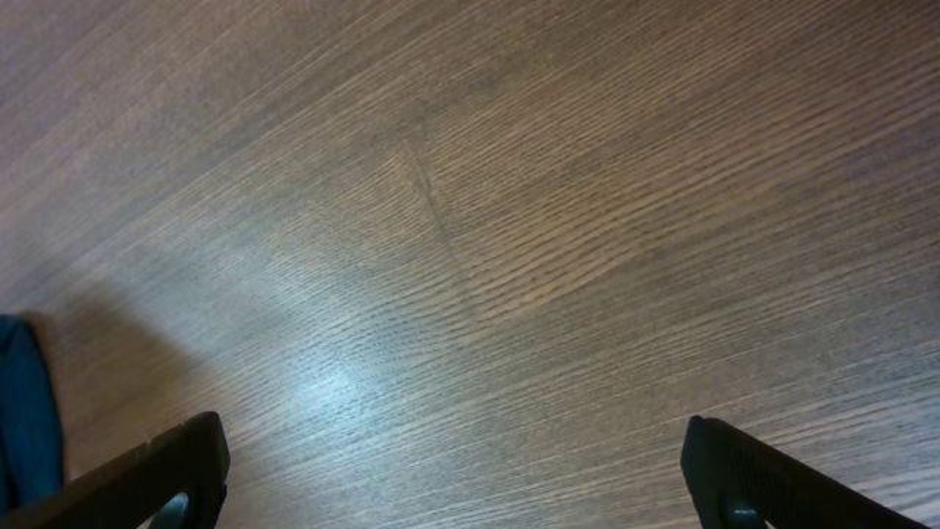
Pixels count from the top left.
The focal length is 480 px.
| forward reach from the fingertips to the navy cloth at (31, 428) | 0.159 metres |
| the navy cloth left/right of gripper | Left |
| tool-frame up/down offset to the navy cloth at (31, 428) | 0.153 metres down |
